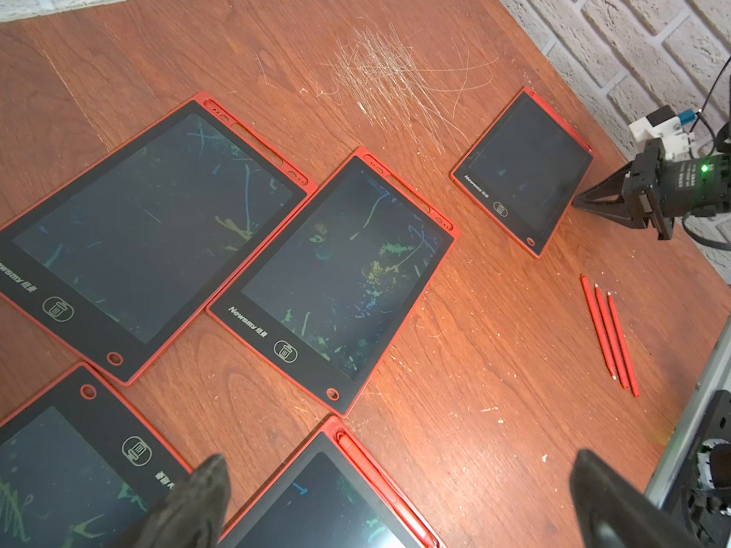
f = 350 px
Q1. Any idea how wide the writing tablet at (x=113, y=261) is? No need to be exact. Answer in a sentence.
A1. In reality, the writing tablet at (x=113, y=261) is 14 cm wide.

